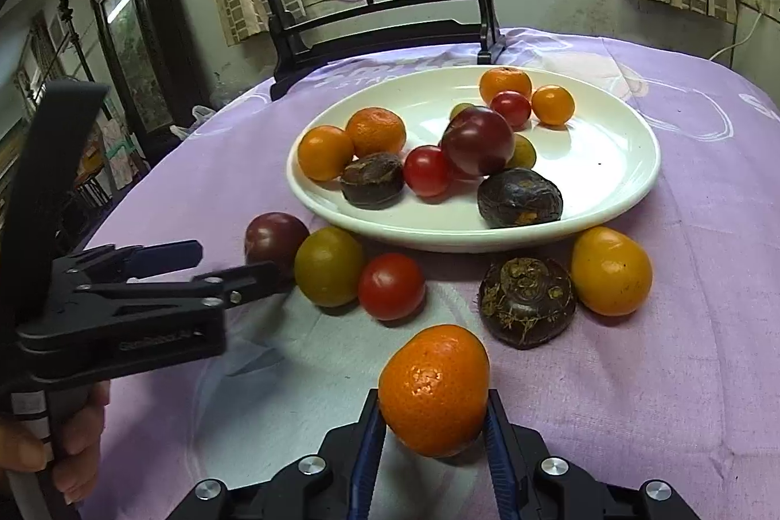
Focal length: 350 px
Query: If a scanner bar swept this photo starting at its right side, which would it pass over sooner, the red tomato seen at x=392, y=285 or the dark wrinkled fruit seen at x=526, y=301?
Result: the dark wrinkled fruit
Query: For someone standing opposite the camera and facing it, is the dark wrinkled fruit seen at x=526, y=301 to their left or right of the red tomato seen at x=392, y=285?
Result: left
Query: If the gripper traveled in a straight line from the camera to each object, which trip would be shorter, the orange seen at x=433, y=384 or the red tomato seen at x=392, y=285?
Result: the orange
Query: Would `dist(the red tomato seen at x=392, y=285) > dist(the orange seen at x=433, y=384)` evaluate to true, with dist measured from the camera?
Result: yes
